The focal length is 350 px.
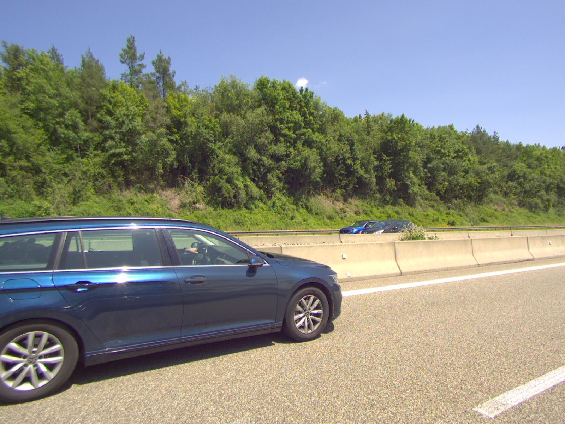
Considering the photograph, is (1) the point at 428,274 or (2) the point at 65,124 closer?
(1) the point at 428,274

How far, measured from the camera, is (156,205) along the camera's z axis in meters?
31.7

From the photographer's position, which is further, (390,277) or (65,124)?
(65,124)

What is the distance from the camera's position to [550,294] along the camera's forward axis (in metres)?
6.99

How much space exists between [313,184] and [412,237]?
35.3 meters

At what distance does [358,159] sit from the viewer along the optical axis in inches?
1964

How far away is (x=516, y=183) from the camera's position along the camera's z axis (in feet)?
244

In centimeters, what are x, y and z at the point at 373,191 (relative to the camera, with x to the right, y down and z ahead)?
(1319, -286, 5114)

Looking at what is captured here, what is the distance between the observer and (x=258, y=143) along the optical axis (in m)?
40.3

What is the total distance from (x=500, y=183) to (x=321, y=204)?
49.6 meters

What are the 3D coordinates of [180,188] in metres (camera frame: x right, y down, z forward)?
(-10.12, -2.22, 33.98)

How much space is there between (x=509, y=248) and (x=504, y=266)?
2.52 metres

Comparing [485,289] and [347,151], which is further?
[347,151]

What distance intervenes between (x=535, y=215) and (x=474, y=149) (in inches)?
659

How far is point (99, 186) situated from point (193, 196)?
28.7 ft

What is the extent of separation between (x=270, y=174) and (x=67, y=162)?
2033cm

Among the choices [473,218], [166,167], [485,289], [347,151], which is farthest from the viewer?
[473,218]

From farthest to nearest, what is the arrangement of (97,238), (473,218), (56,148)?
(473,218) → (56,148) → (97,238)

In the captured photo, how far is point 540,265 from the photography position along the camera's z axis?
426 inches

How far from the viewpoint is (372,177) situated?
167ft

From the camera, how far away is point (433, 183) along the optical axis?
60607mm

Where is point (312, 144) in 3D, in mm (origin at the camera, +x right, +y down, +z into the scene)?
(3964, -8758, 47218)

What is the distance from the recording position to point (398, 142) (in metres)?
51.1
